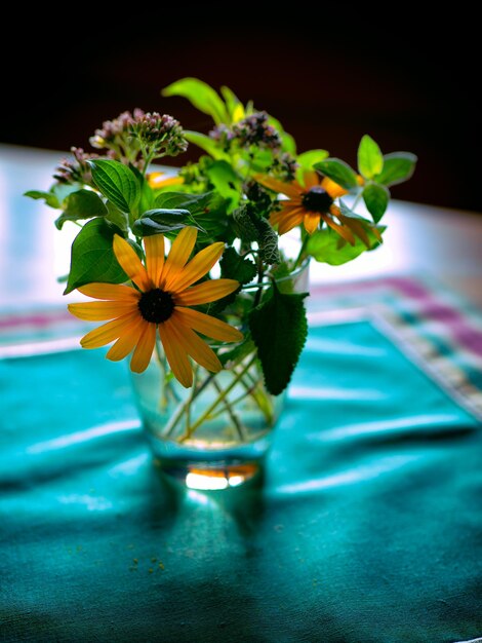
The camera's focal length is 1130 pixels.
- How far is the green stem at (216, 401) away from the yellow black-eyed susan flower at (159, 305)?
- 10.9 centimetres
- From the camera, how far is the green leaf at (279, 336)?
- 49.6 centimetres
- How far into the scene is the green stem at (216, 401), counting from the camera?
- 56.4 centimetres
